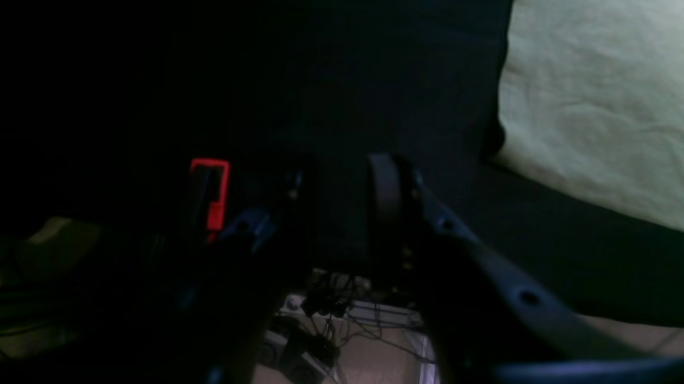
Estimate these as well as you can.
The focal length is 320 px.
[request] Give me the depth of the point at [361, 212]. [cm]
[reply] About 25.8 cm.
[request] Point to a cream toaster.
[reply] The camera can't see the cream toaster from here.
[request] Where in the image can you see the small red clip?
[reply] [210, 192]
